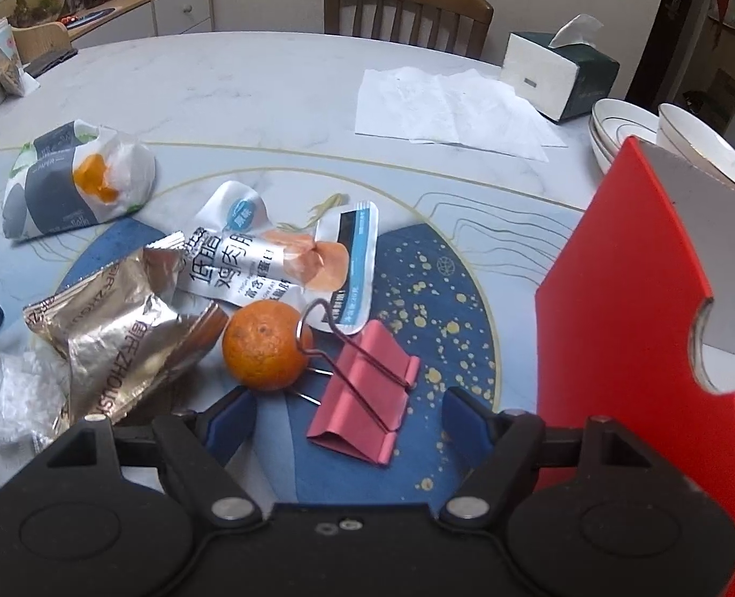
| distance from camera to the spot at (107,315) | 130 millimetres |
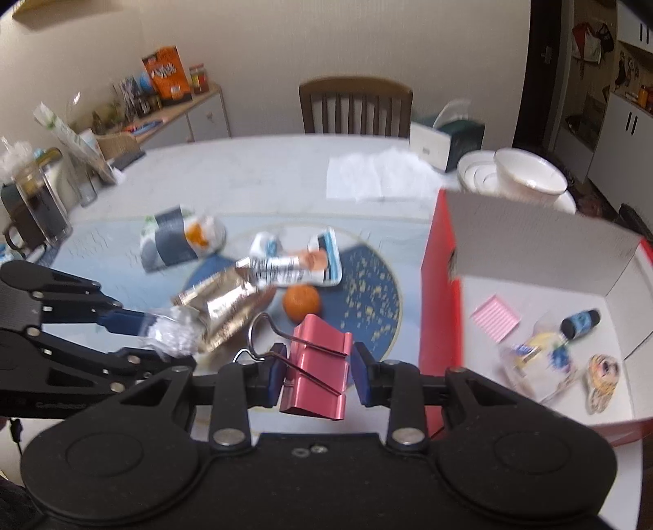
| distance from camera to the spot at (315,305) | 284 millimetres |
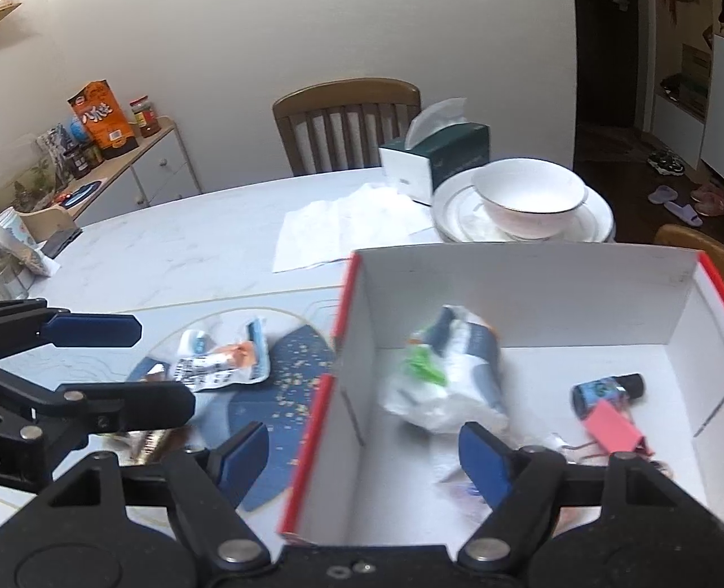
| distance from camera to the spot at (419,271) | 310 millimetres |
